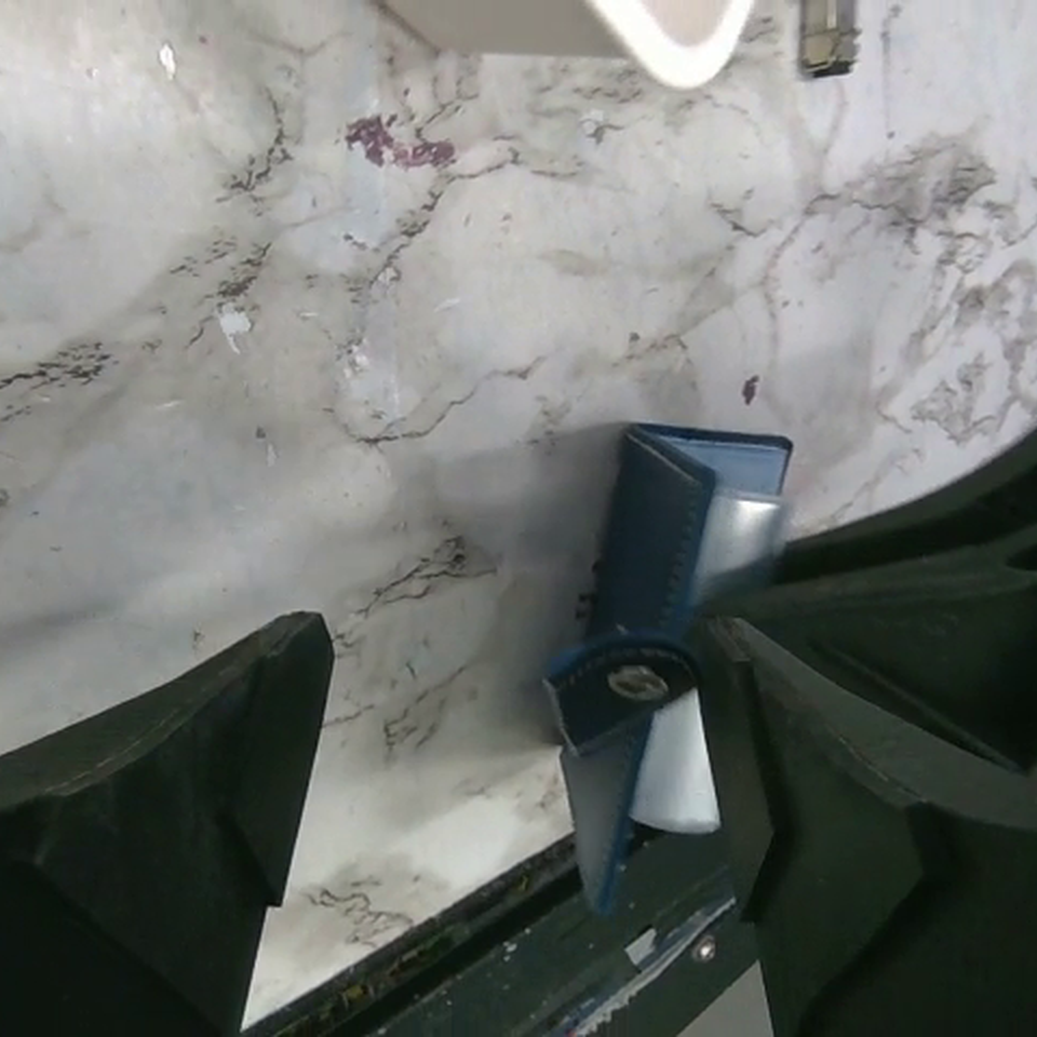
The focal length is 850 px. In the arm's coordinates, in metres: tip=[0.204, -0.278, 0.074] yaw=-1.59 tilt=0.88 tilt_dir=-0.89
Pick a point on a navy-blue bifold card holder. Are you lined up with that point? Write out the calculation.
Navy-blue bifold card holder: pixel (694, 534)
Where the gripper would land if it went straight down: (340, 545)
Offset right in the image ≈ 0.064 m
Offset up in the image ≈ -0.001 m
Image right, in the arm's axes = (cos(yaw), sin(yaw)) = (cos(-1.59), sin(-1.59)) = (-0.019, -1.000)
Image up, in the arm's axes = (-sin(yaw), cos(yaw)) = (1.000, -0.019)
Move = offset right × image right + offset up × image up = 0.064 × (-0.019, -1.000) + (-0.001) × (1.000, -0.019) = (-0.002, -0.064) m
New position = tip + move = (0.204, -0.278) + (-0.002, -0.064) = (0.202, -0.342) m
Length of the move = √((-0.002)² + (-0.064)²) = 0.064 m
Lined up (within 0.02 m)? 0.064 ≥ 0.02, so no
